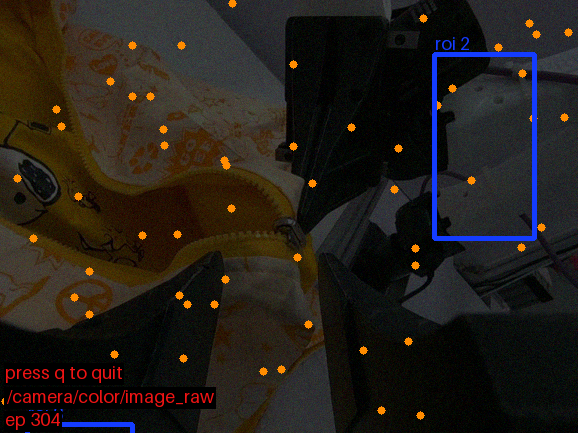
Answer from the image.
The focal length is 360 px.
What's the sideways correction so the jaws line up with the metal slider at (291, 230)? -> Right 0.9 cm
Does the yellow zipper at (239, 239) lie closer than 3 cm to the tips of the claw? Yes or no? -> Yes
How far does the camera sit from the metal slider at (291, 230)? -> 16.6 cm
